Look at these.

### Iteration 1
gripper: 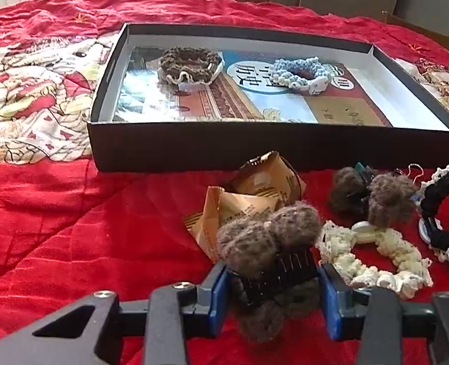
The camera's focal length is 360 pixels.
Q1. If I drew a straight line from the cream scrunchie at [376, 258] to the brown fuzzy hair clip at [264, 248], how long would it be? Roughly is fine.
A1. 11 cm

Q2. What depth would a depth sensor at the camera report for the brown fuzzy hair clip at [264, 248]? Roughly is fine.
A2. 13 cm

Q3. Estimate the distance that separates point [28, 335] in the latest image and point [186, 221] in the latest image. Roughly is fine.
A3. 16 cm

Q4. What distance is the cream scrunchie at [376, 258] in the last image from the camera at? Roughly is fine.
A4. 21 cm


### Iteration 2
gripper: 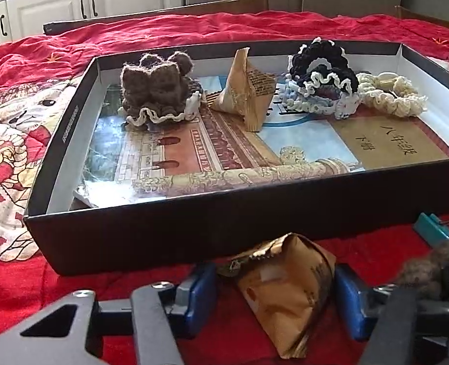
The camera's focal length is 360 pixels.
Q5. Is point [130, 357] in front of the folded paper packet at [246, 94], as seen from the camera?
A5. yes


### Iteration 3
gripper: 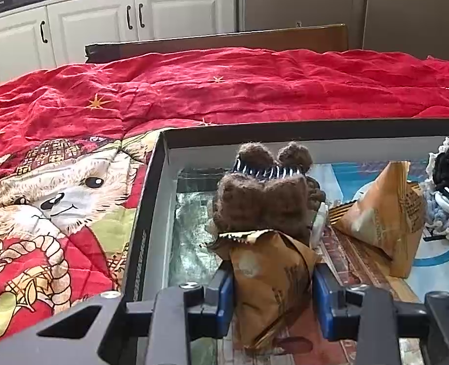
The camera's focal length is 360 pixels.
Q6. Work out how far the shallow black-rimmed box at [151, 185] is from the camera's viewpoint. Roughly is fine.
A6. 20 cm

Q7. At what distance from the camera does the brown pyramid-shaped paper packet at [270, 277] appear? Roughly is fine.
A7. 12 cm

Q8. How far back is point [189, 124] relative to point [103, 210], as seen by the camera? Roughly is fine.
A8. 9 cm

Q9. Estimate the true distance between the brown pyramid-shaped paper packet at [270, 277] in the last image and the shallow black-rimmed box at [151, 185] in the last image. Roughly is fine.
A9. 10 cm

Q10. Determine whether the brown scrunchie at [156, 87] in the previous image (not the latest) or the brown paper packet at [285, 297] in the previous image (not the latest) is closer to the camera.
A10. the brown paper packet

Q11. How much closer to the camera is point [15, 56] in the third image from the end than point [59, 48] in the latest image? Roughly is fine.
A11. 117 cm

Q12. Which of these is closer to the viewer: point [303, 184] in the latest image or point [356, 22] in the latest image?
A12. point [303, 184] in the latest image

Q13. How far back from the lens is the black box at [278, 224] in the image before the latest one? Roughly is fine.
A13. 17 cm

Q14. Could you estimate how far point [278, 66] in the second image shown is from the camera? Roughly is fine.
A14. 34 cm

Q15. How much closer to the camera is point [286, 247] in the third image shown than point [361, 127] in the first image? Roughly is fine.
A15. 13 cm

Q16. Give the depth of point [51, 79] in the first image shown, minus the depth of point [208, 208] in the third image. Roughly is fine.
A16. 13 cm

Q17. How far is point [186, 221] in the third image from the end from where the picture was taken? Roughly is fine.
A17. 23 cm

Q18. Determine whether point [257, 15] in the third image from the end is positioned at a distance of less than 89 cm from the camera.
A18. yes

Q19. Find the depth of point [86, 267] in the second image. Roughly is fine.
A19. 17 cm

